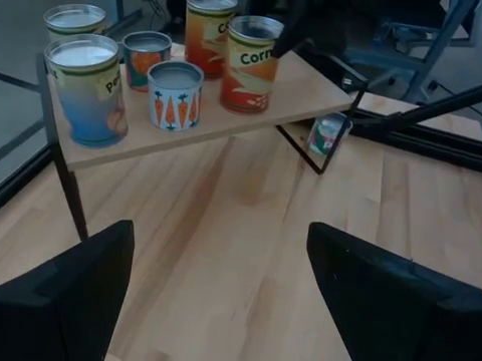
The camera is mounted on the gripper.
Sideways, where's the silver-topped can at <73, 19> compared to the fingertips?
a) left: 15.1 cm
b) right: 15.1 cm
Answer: a) left: 15.1 cm
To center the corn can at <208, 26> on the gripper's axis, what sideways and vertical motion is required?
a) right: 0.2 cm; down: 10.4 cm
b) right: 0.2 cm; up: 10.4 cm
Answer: b) right: 0.2 cm; up: 10.4 cm
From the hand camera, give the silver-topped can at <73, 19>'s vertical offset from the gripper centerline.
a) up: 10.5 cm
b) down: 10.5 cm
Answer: a) up: 10.5 cm
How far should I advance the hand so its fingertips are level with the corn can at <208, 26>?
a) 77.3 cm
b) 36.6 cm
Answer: b) 36.6 cm
